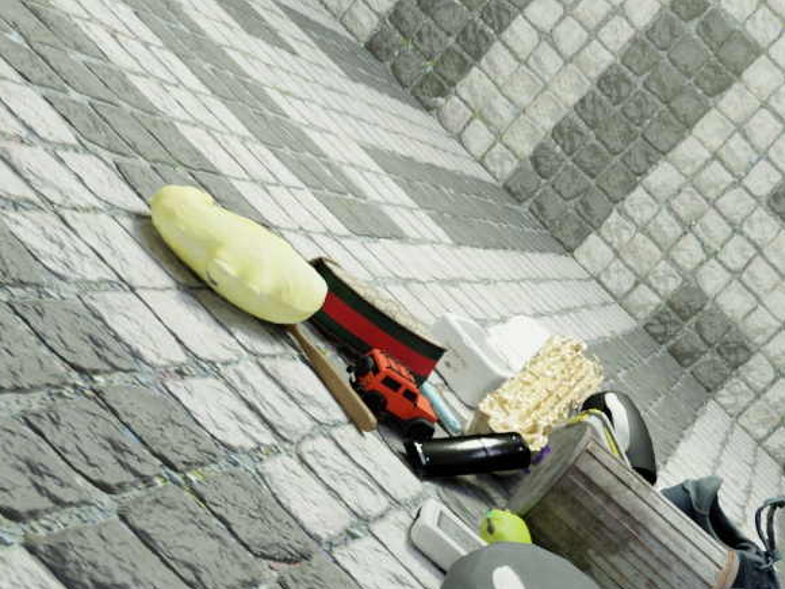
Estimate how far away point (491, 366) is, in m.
1.416
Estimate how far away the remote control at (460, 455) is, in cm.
115.6
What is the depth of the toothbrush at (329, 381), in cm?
110.0
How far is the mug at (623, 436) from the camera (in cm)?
130.9
